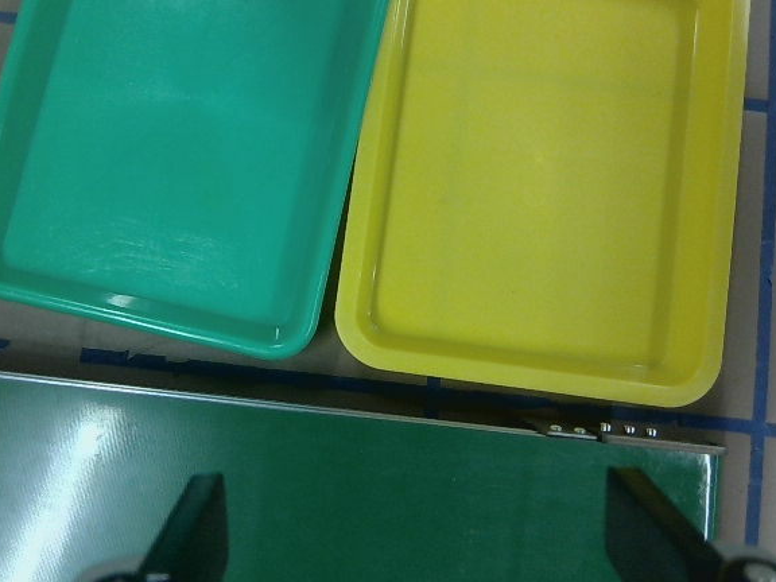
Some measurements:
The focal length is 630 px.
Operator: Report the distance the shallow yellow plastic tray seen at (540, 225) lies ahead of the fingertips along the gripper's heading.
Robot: 11.7 inches
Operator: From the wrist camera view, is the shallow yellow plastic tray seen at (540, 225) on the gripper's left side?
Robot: no
